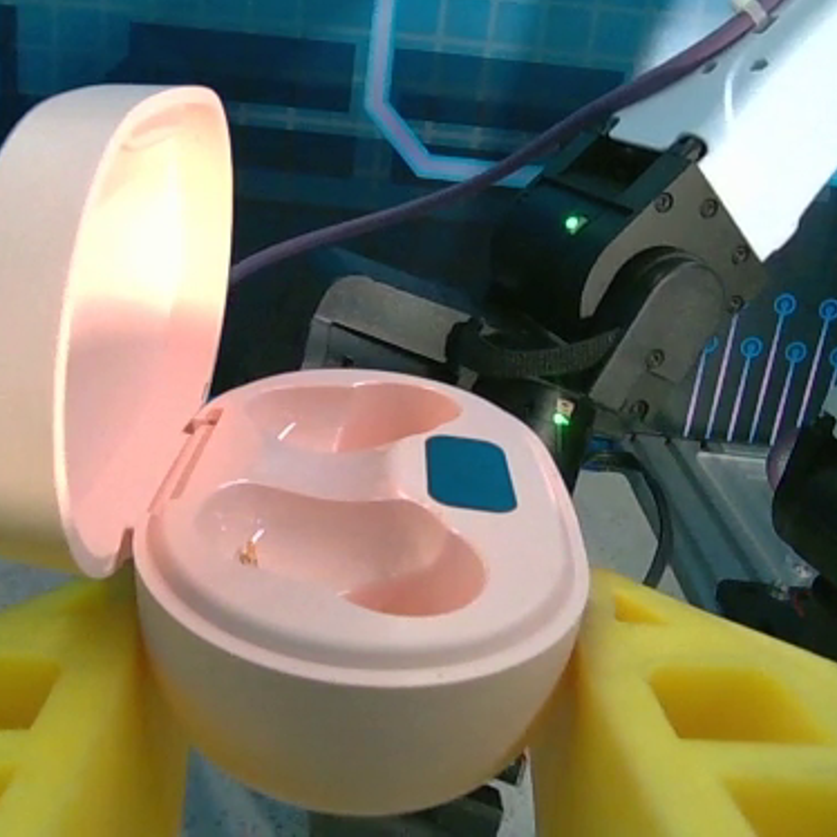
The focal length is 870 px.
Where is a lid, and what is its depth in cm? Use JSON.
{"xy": [126, 343], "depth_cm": 9.9}
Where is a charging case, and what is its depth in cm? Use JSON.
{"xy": [354, 547], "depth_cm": 7.8}
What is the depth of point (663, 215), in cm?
27.2
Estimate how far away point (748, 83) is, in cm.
28.1
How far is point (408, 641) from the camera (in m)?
0.07
